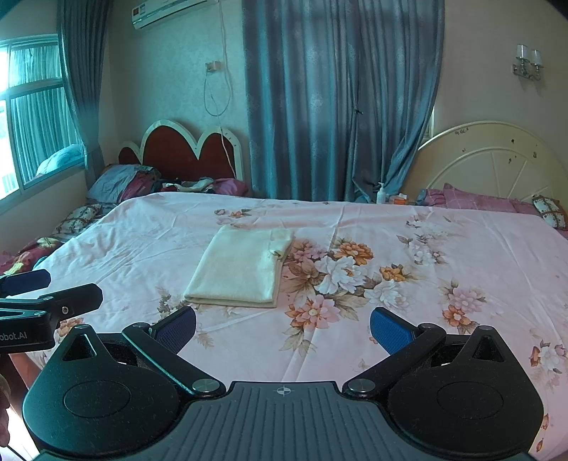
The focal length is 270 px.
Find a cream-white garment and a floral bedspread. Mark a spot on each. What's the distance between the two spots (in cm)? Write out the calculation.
Cream-white garment: at (239, 269), depth ≈ 54.3 cm
Floral bedspread: at (456, 269), depth ≈ 52.6 cm
Gap across the image ≈ 49.6 cm
Depth gap = 54.3 − 52.6 = 1.7 cm
Total distance = √(gap across the image² + depth gap²) = √(49.6² + 1.7²) = 49.6 cm
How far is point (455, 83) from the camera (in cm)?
130.1
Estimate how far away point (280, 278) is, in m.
0.541
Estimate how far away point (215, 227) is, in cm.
77.0
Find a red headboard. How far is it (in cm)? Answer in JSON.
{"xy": [170, 149], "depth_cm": 207.7}
